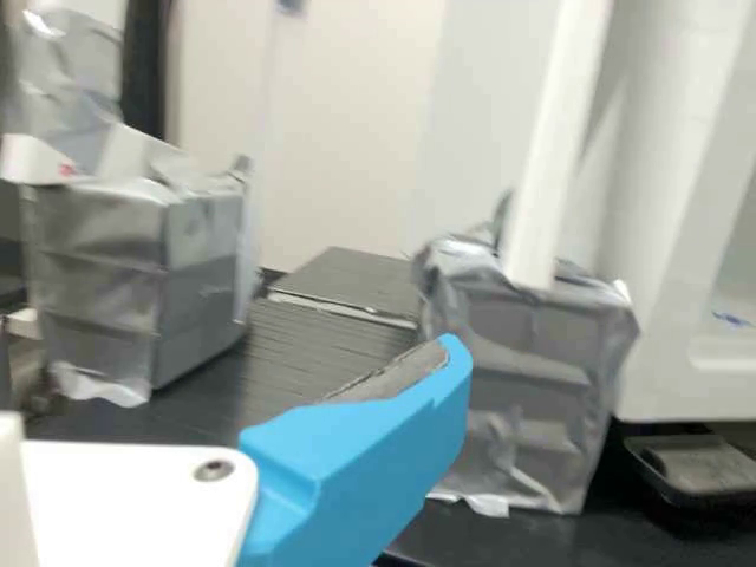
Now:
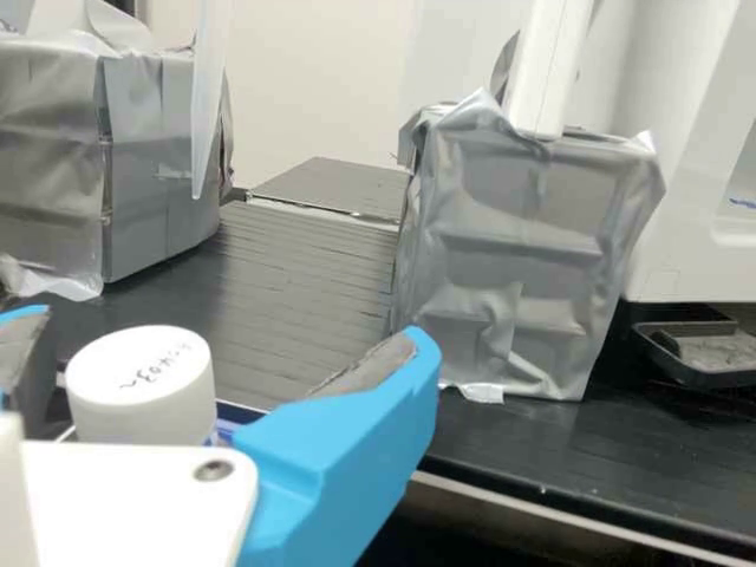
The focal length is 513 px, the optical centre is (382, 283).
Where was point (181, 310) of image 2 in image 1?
[215, 415]
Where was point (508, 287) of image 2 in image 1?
[510, 410]
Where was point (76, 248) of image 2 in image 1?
[127, 359]
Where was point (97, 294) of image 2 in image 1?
[145, 401]
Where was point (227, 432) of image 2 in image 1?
hidden
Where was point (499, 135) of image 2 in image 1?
[498, 286]
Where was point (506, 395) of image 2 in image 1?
[511, 508]
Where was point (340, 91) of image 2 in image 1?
[355, 181]
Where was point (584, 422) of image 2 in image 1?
[582, 536]
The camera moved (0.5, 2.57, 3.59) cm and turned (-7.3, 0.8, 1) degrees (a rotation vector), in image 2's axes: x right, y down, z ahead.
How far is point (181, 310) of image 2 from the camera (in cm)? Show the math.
Same point in image 1: (215, 415)
Lens distortion: small
With the camera's turn undone = (215, 415) rotated by (7.3, -0.8, -1) degrees = (213, 350)
Shift in y = 350 - 310 = 40 px
Pixels from centre = 350 - 283 = 67 px
Depth = (focal length * move down - pixels from centre * move ahead) / shift = (513 * 2.57 - 67 * 3.59) / 40 = (1318.41 - 240.53) / 40 = 1077.88 / 40 = 26.9 cm
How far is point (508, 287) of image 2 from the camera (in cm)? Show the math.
Same point in image 1: (510, 410)
Lens distortion: small
With the camera's turn undone = (510, 410) rotated by (7.3, -0.8, -1) degrees = (501, 340)
Shift in y = 340 - 287 = 53 px
Pixels from centre = 340 - 283 = 57 px
Depth = (focal length * move down - pixels from centre * move ahead) / shift = (513 * 2.57 - 57 * 3.59) / 53 = (1318.41 - 204.63) / 53 = 1113.78 / 53 = 21.0 cm
